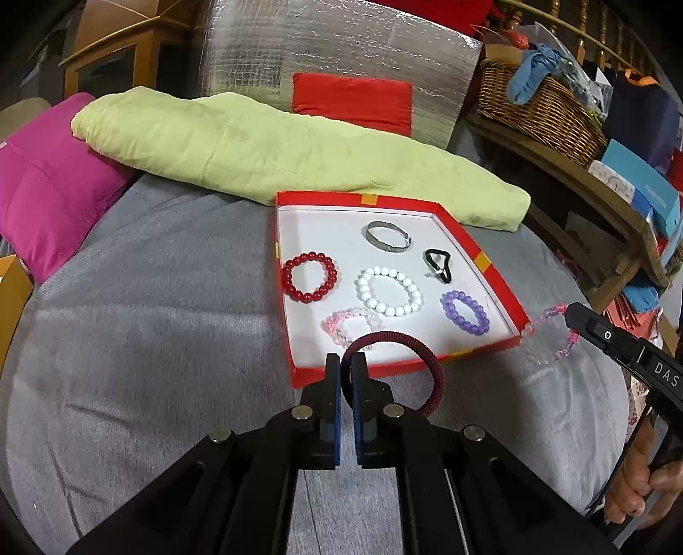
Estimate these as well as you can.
The estimated distance from the surface at <169, 217> to the surface at <351, 469> is 36.6 centimetres.
Compared with the surface at <351, 469>, the surface at <175, 107> is farther from the lens by 12.1 centimetres.
Looking at the surface at <339, 250> and the surface at <183, 429>, the one further back is the surface at <339, 250>.
distance from the surface at <175, 107> to the surface at <509, 117> is roughly 83.2 centimetres
The camera's distance to the surface at <509, 117> comes out to 52.5 centimetres.
The estimated depth of the surface at <169, 217> from the camera is 29.8 centimetres.
